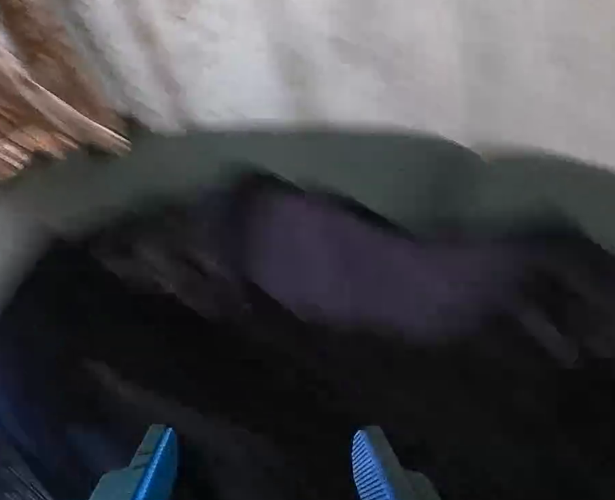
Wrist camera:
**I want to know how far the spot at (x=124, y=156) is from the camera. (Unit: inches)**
18.0

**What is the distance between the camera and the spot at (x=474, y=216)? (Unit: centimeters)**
26.7

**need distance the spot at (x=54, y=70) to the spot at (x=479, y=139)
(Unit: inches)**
16.8

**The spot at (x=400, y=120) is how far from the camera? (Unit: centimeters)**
33.0

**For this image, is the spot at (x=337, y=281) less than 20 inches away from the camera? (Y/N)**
Y.

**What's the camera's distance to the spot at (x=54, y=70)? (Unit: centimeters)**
37.1

